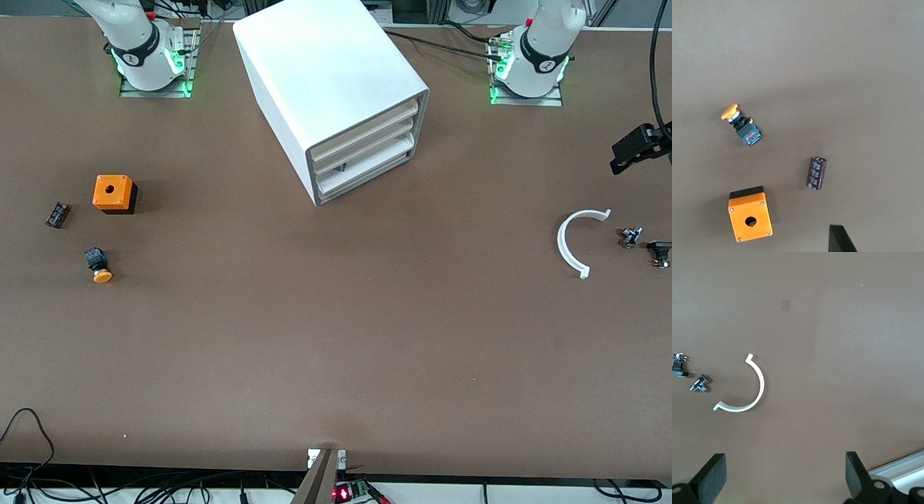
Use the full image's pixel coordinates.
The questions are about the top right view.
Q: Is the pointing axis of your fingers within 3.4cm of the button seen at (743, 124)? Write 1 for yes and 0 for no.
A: 0
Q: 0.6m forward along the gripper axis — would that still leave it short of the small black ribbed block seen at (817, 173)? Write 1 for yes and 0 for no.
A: 0
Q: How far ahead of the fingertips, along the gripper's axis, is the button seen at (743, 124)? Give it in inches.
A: 14in
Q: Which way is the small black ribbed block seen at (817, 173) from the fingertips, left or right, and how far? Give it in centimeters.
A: 11cm to the right
